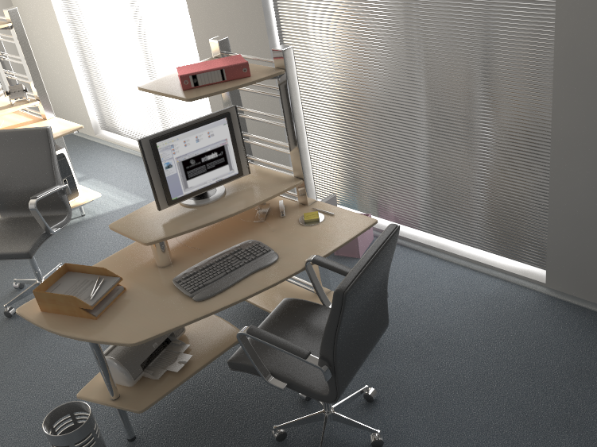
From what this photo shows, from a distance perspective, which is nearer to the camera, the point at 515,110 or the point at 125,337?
the point at 125,337

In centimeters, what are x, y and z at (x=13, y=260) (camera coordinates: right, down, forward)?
(-205, 27, 523)

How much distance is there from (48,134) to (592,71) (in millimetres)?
3147

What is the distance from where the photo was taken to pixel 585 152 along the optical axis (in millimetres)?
3389

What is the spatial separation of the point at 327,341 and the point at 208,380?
1.32m

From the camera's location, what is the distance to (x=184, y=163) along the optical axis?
345 centimetres

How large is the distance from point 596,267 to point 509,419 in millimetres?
1014

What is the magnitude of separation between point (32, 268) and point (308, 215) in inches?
81.1

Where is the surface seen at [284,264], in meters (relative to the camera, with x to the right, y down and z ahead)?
(-0.06, 0.19, 3.26)

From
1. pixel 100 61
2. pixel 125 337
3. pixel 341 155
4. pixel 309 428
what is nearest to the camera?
pixel 125 337

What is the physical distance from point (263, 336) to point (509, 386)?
1.36 meters

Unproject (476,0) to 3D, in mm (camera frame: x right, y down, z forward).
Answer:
(896, -1123, 3525)

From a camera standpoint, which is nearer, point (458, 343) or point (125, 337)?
point (125, 337)

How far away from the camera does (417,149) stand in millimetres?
4256

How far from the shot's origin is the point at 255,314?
4.20 metres

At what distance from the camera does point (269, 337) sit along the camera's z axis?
2.76m

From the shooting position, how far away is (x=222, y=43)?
12.0 feet

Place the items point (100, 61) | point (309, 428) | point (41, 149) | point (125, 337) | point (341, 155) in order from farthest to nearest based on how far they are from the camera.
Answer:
1. point (100, 61)
2. point (341, 155)
3. point (41, 149)
4. point (309, 428)
5. point (125, 337)

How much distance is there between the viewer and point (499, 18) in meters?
3.48

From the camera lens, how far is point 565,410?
10.4 feet

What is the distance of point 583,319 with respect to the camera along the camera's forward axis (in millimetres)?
3694

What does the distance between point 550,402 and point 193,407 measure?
176cm
